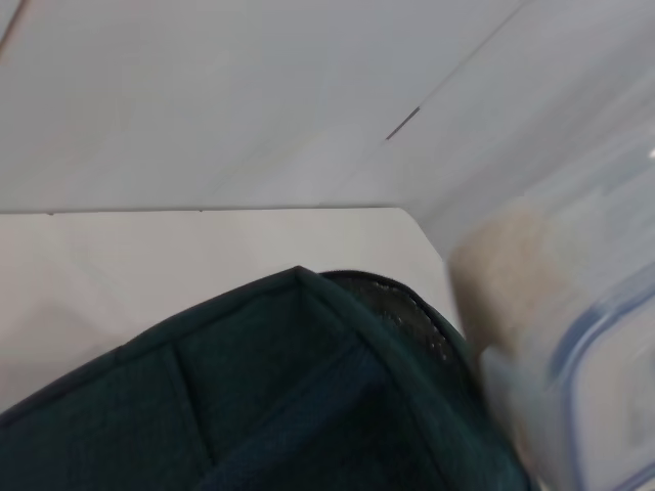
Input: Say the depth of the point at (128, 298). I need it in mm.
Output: about 406 mm
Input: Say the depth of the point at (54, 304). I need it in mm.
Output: about 365 mm
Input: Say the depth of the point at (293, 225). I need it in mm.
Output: about 603 mm
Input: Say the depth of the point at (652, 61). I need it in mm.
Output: about 868 mm
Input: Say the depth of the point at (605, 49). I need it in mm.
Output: about 718 mm
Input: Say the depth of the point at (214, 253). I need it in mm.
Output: about 495 mm
